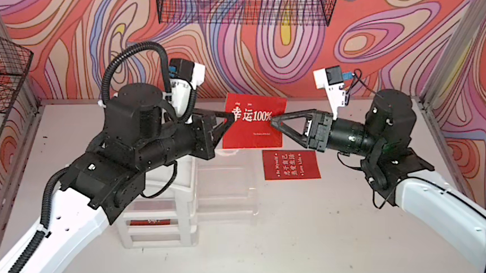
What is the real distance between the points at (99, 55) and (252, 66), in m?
0.431
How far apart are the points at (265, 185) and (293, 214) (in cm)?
10.3
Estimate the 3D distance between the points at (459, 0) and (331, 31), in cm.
31.0
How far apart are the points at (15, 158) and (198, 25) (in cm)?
62.4
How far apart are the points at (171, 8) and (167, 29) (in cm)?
5.7
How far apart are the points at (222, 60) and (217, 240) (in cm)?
50.8
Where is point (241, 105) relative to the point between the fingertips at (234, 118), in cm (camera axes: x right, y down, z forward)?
1.2, -2.2, 0.7
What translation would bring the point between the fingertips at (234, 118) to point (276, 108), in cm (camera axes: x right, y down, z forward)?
8.2, -2.3, 7.6
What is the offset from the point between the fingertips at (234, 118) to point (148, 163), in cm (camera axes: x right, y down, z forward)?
-12.4, 6.8, -11.5
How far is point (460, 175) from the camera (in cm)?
111.7
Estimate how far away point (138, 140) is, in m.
0.530
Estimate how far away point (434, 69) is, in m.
1.192
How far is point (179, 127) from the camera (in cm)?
59.9
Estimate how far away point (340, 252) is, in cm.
92.4
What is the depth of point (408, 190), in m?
0.601
